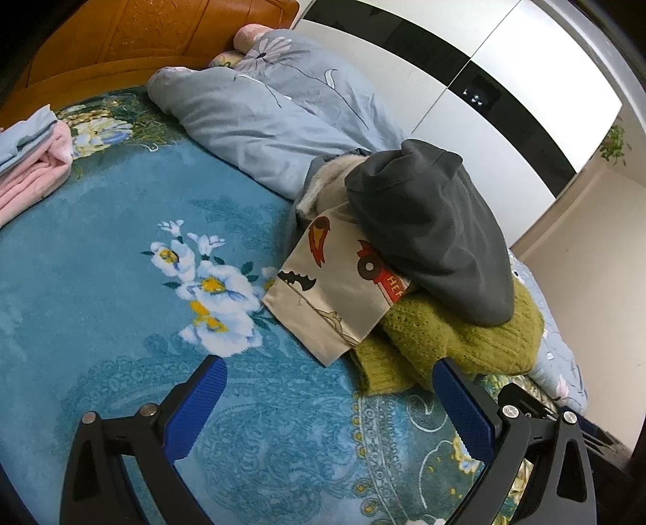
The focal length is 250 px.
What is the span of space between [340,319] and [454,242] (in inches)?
5.55

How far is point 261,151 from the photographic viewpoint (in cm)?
38.1

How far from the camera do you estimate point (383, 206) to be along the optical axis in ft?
0.665

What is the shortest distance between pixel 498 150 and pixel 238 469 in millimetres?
1690

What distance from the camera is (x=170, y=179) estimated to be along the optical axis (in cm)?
29.6

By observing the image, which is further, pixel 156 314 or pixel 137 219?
pixel 137 219

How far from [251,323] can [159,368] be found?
0.103m

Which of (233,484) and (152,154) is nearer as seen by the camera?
(233,484)

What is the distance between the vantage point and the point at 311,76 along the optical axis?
569 mm

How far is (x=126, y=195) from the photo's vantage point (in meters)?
0.238

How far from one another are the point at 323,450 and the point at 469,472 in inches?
8.96

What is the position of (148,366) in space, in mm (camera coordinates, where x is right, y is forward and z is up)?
(-149, 160, -68)

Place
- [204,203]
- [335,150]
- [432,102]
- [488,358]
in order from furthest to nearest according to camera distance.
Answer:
1. [432,102]
2. [335,150]
3. [204,203]
4. [488,358]

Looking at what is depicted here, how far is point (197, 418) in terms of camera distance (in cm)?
7.8

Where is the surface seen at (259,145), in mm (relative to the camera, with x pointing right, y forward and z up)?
(-119, 380, 247)

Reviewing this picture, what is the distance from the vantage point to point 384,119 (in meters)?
0.691

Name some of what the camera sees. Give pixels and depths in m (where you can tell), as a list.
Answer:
- blue flowered bedspread (101,283)
- cartoon-printed cloth (327,291): 0.251 m
- green knitted sweater (452,339): 0.240 m

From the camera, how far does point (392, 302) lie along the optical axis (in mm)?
224
